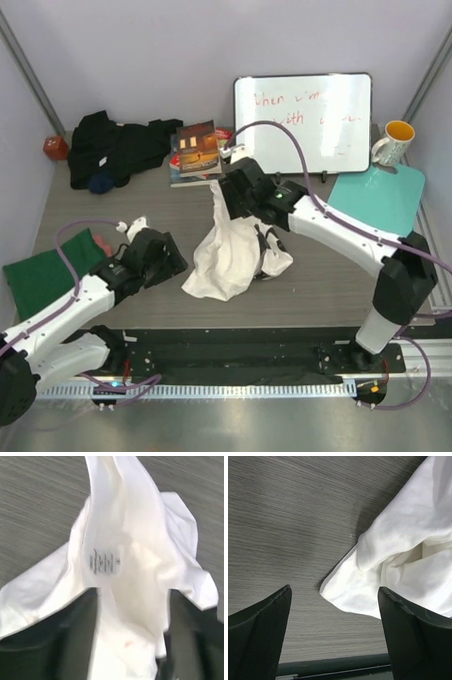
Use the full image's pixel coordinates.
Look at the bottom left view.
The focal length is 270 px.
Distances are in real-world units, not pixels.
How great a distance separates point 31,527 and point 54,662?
0.871 feet

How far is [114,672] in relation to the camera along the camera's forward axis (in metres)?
0.222

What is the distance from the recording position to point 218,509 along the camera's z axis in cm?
30.4

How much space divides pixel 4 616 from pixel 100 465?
0.611ft

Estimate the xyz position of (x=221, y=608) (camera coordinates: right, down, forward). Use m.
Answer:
(0.133, 0.049, 0.310)

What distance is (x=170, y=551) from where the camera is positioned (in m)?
0.218

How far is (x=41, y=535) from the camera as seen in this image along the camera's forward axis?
319mm

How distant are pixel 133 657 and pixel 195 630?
0.132 m

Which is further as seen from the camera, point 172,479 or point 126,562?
point 172,479

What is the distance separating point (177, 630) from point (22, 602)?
0.211 m

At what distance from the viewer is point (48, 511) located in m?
0.316

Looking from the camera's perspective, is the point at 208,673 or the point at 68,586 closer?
the point at 208,673

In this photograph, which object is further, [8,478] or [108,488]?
[8,478]

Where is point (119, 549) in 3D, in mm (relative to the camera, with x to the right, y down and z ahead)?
(7, -16, 227)

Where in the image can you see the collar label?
(104, 562)

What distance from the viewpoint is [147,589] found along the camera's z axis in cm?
22.5

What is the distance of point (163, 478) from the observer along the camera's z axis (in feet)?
1.004

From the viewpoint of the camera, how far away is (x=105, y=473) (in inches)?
8.92
